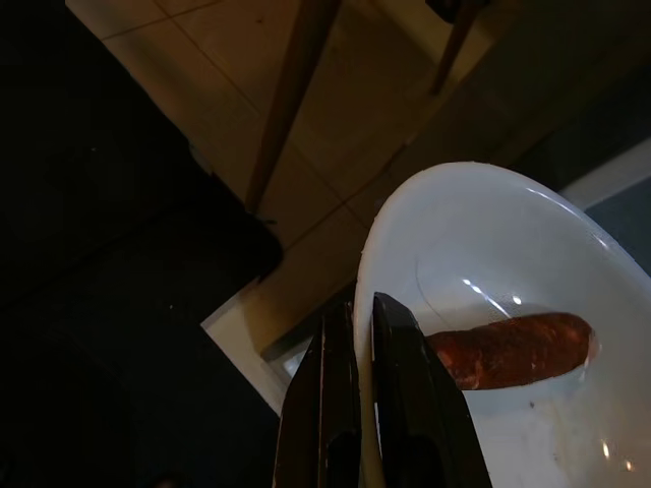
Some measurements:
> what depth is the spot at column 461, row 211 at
15.1 cm
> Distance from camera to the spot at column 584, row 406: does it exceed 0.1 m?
yes
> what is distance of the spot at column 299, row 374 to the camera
8.0 cm
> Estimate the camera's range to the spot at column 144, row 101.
81.0 cm
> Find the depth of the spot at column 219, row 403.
63.6 cm
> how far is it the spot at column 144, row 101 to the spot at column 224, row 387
57.0 cm
